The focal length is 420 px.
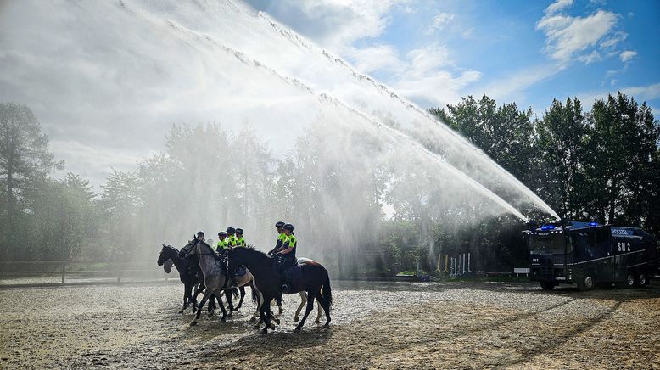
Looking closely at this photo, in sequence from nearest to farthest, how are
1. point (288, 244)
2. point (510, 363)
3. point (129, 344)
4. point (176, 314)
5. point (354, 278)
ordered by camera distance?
point (510, 363) → point (129, 344) → point (288, 244) → point (176, 314) → point (354, 278)

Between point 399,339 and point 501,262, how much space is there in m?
34.3

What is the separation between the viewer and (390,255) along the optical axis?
4112 centimetres

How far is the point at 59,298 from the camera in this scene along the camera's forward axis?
20.9 meters

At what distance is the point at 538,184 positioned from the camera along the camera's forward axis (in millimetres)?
43281

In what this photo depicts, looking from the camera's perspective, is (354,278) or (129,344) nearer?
(129,344)

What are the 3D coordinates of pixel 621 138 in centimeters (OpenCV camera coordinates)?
(3036, -482, 4391)

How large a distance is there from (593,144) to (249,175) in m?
39.3

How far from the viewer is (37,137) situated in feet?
138

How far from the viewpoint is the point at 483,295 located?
2250cm

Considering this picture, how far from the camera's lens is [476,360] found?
28.3 feet

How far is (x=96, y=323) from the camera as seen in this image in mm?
13297

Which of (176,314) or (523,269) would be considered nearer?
(176,314)

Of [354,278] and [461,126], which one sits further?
[461,126]

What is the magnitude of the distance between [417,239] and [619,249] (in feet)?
64.0

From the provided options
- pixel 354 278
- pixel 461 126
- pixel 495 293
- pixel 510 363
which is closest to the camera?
pixel 510 363

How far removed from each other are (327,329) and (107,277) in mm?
30913

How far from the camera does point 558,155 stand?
46.3m

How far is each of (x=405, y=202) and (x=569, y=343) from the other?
35.6 meters

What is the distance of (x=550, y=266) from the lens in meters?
24.7

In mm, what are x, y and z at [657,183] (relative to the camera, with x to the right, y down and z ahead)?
(33325, -130, 42938)

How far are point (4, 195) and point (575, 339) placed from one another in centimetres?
5002

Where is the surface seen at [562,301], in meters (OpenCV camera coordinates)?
(10.64, 5.33, 19.25)
